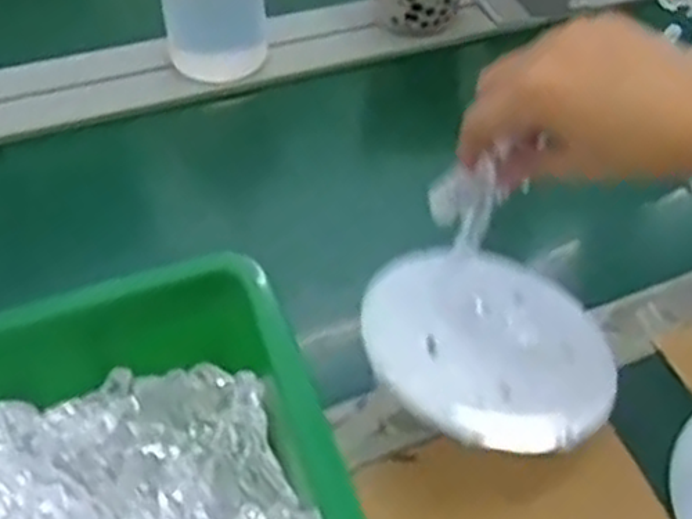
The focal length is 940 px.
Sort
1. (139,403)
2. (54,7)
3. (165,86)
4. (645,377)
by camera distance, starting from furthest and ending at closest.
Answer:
1. (54,7)
2. (165,86)
3. (645,377)
4. (139,403)

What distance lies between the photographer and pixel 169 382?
456mm

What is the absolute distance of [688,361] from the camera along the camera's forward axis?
527 mm

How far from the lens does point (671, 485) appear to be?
473 millimetres

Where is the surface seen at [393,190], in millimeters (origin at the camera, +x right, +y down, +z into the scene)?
(43, -62, 837)

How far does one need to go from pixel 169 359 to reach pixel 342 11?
1.225 feet

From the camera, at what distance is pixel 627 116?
355 millimetres

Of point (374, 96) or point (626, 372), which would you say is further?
point (374, 96)

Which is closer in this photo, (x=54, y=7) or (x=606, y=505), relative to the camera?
(x=606, y=505)

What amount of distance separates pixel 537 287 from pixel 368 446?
0.398 feet

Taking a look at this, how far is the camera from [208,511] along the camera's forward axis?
41.2cm

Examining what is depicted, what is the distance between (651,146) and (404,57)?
0.448m

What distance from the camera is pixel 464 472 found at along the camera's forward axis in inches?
19.24

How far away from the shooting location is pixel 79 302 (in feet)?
1.508

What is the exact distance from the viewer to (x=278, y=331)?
436mm

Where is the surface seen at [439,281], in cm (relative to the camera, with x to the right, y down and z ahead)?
(4.9, 1.1, 48.5)

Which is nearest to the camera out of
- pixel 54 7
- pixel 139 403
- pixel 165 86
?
pixel 139 403

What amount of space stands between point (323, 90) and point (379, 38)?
0.069 metres

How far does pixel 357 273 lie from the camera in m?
0.859

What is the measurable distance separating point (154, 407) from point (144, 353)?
47mm

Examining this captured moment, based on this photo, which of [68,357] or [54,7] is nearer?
[68,357]

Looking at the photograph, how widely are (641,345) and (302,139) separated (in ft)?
1.260

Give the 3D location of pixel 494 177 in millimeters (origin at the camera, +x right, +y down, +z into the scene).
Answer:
(70, -38, 436)
